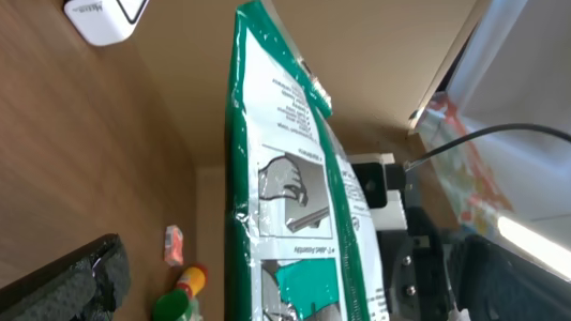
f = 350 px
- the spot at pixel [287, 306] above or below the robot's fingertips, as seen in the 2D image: below
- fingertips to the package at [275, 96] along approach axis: 0.086 m
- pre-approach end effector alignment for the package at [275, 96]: left 0.008 m, up 0.013 m
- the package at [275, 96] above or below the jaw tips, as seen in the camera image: above
